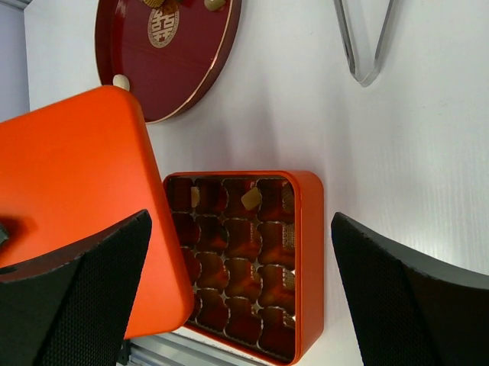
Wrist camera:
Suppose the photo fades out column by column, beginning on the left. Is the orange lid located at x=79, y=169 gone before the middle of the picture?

Yes.

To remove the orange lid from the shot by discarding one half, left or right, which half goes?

Left.

